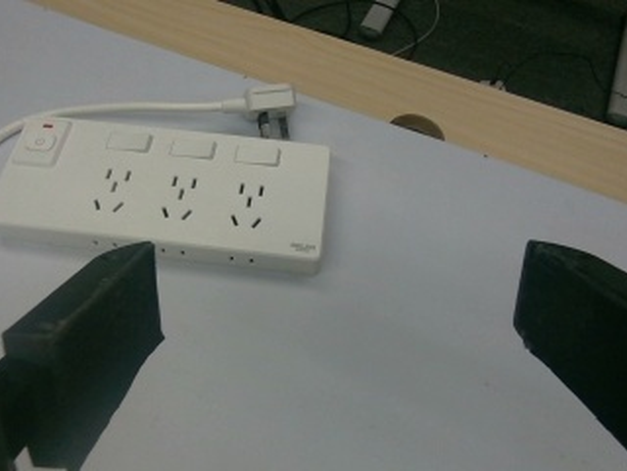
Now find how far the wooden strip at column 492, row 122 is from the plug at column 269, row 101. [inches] Approximately 7.8 inches
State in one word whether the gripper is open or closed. Open
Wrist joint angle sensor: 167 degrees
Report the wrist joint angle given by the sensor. 167 degrees
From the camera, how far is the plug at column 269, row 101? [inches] Approximately 11.6 inches
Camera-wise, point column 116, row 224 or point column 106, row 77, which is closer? Point column 116, row 224
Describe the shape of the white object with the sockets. It is a long, flat rectangular block with slightly rounded corners.
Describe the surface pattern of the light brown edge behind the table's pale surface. It has a light wood-grain pattern.
